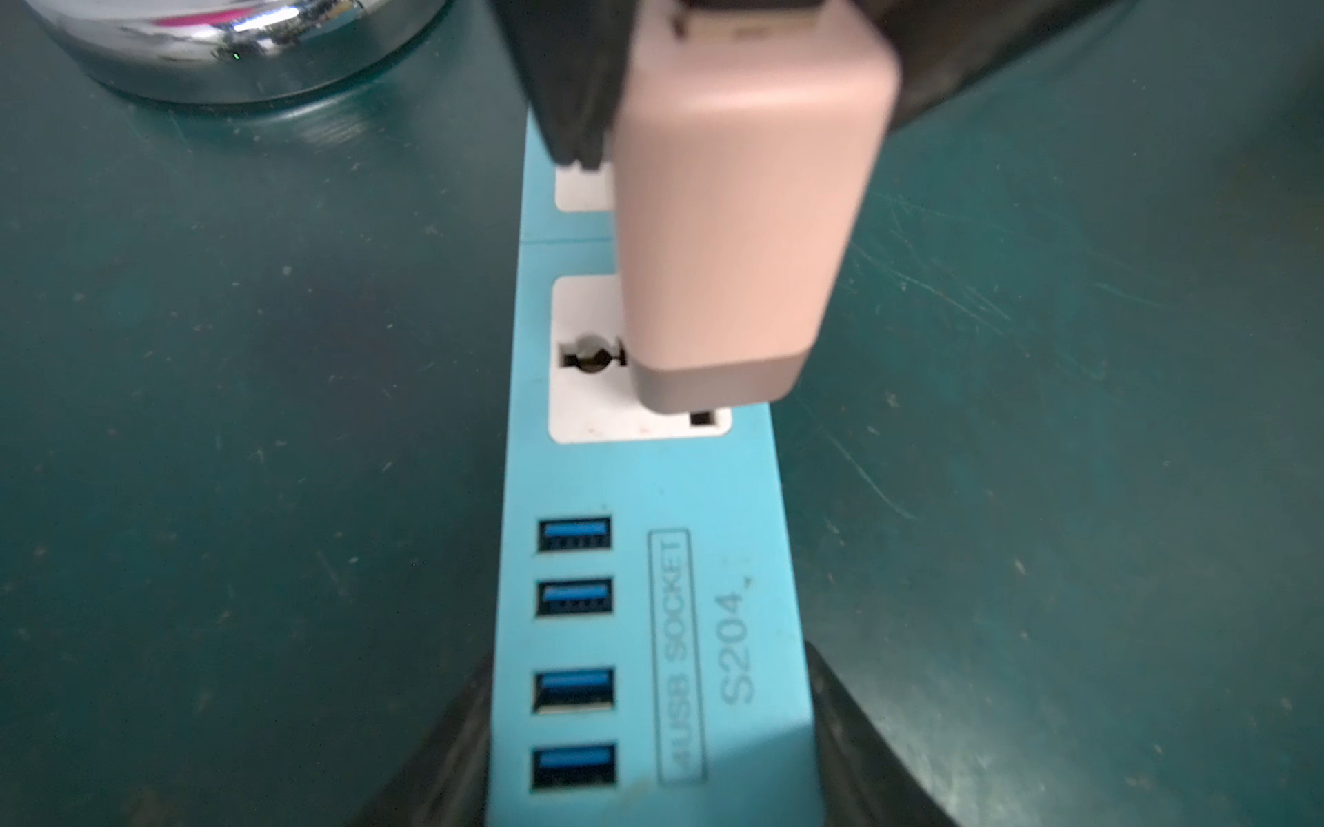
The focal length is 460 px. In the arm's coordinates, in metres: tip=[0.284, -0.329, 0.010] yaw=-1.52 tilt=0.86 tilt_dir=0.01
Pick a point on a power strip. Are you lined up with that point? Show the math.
Power strip: pixel (644, 486)
Spot straight below the gripper: (658, 665)
Gap right in the picture ≈ -0.004 m
Gap up in the picture ≈ 0.028 m
Picture right, in the arm's axes = (cos(yaw), sin(yaw)) = (cos(-1.52), sin(-1.52)) = (0.051, -0.999)
Picture up, in the arm's axes = (-sin(yaw), cos(yaw)) = (0.999, 0.051)
Move = gap right × picture right + gap up × picture up = -0.004 × (0.051, -0.999) + 0.028 × (0.999, 0.051) = (0.028, 0.005) m
New position = tip + move = (0.284, -0.329) + (0.028, 0.005) = (0.312, -0.324) m
Length of the move = √(0.028² + 0.005²) = 0.028 m
Lined up (within 0.02 m)? 0.028 ≥ 0.02, so no
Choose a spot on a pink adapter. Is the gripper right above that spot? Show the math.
Pink adapter: pixel (745, 213)
Spot straight below the gripper: (658, 665)
Gap right in the picture ≈ 0.006 m
Gap up in the picture ≈ 0.047 m
Picture right, in the arm's axes = (cos(yaw), sin(yaw)) = (cos(-1.52), sin(-1.52)) = (0.051, -0.999)
Picture up, in the arm's axes = (-sin(yaw), cos(yaw)) = (0.999, 0.051)
Move = gap right × picture right + gap up × picture up = 0.006 × (0.051, -0.999) + 0.047 × (0.999, 0.051) = (0.047, -0.004) m
New position = tip + move = (0.284, -0.329) + (0.047, -0.004) = (0.331, -0.333) m
Length of the move = √(0.047² + (-0.004)²) = 0.047 m
Lined up (within 0.02 m)? 0.047 ≥ 0.02, so no
